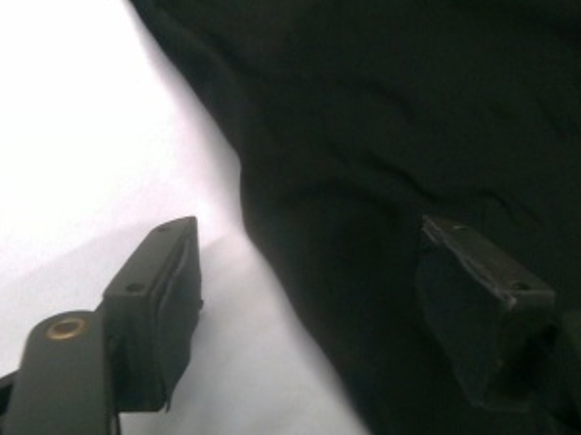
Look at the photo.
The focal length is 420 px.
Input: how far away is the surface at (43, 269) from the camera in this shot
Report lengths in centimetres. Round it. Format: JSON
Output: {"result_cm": 10}
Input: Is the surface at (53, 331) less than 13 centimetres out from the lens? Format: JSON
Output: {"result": true}
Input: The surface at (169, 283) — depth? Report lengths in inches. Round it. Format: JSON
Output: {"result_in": 3}
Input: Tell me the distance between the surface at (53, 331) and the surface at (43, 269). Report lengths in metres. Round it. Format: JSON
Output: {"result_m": 0.05}
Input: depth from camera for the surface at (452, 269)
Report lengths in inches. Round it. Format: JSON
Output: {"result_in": 3}
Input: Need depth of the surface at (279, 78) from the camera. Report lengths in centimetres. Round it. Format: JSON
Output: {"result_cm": 12}
